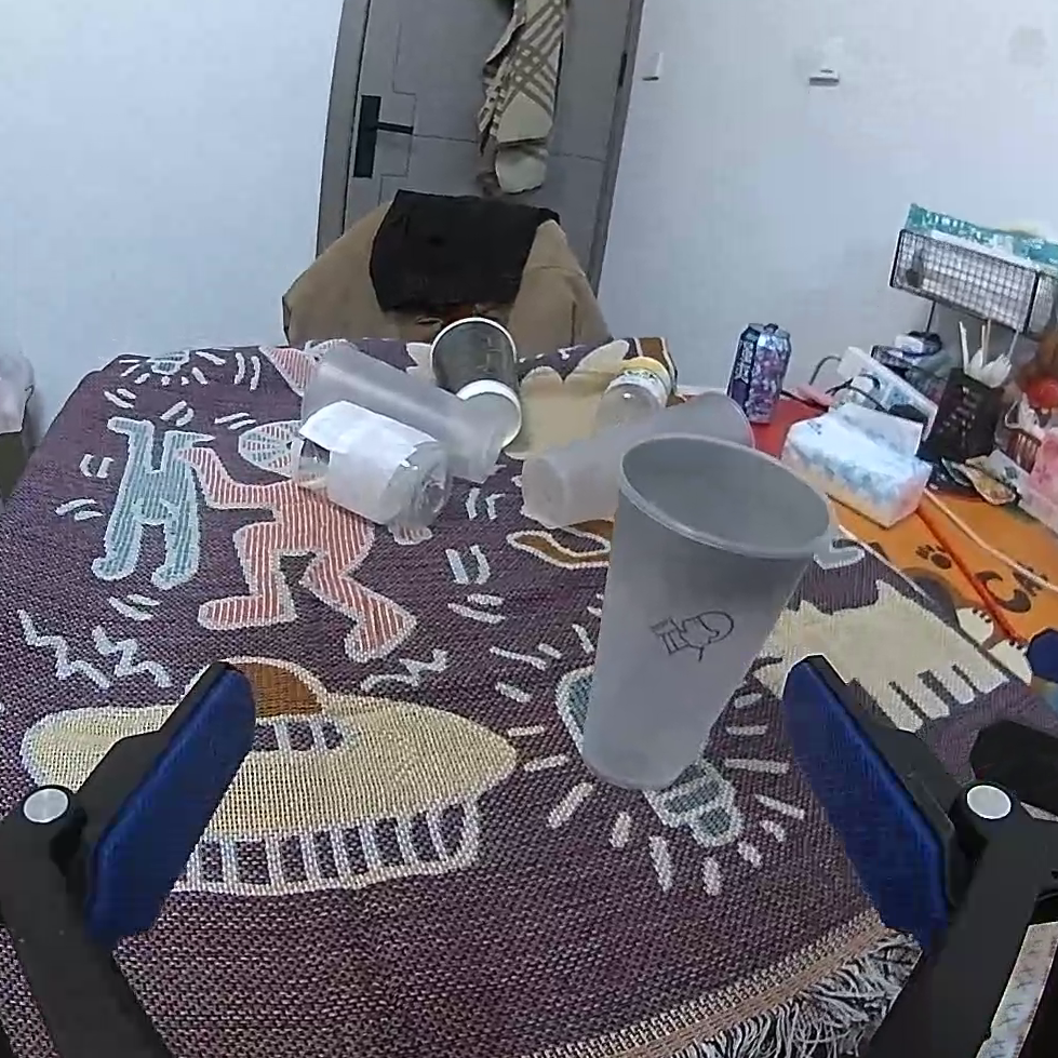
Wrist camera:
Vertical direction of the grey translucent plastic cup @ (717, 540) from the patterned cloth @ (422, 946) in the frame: up
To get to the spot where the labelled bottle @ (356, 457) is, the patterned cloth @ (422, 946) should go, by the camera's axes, 7 centimeters left, 19 centimeters up and 24 centimeters forward.
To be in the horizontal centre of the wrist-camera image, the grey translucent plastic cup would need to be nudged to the left.
